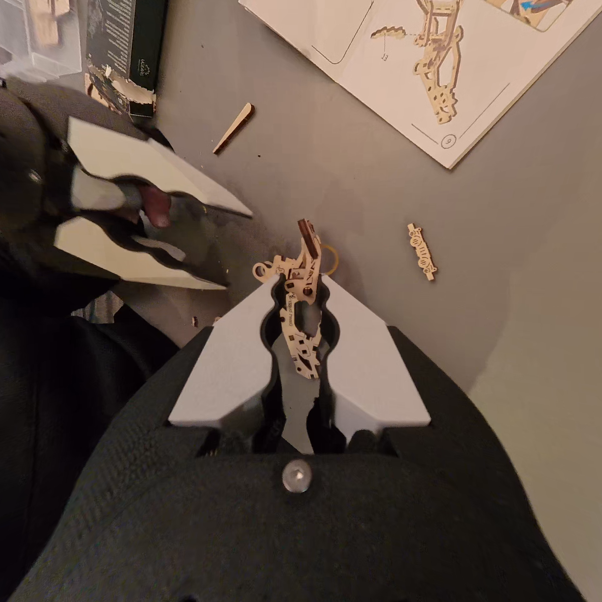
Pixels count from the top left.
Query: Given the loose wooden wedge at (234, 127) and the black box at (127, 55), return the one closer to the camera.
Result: That would be the loose wooden wedge.
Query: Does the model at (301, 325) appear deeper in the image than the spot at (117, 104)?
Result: no
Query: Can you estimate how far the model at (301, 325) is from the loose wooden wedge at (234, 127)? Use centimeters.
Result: approx 16.5 centimeters
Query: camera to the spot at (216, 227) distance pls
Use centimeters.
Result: Approximately 23.8 centimeters.
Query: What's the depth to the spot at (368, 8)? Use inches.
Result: Maybe 5.2 inches.
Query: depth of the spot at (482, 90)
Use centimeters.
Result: I'd say 11.4 centimeters.
